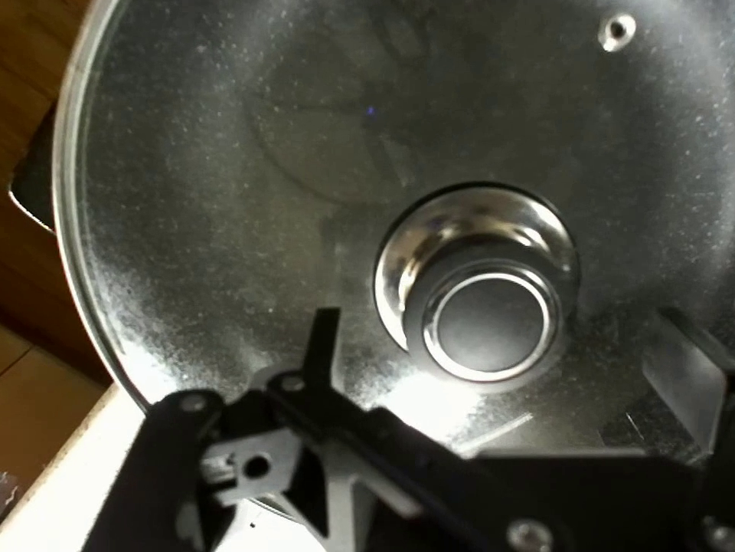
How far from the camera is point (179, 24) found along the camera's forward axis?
0.612 feet

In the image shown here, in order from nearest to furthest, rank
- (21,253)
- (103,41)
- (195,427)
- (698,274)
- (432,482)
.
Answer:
(432,482), (195,427), (103,41), (698,274), (21,253)

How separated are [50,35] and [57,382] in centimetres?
69.4

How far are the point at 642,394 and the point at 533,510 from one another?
178 mm

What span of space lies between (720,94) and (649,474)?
15.4 cm

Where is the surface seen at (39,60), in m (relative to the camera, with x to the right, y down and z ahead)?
(-0.617, -0.406, 1.092)

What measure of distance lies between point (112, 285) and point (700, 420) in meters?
0.191

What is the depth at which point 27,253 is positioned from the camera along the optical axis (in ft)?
4.081

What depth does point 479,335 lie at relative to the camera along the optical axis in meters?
0.162

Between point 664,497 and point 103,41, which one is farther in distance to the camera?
point 103,41

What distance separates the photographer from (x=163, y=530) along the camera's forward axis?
0.080m

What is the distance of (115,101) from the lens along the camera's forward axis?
189mm

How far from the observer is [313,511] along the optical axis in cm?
11.0

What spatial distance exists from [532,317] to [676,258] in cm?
9.2

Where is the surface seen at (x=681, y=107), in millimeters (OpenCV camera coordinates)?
(111, -59, 194)

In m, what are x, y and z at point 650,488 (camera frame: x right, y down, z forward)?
(0.045, 0.034, 0.087)

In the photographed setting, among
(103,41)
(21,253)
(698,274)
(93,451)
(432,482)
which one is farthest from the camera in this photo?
(21,253)

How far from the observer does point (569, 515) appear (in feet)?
0.268

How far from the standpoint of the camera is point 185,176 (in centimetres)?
21.1

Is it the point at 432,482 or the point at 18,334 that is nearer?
the point at 432,482

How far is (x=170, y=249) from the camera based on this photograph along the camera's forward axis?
21.6 cm

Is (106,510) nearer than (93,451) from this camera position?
Yes

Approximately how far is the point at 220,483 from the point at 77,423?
1.227 m
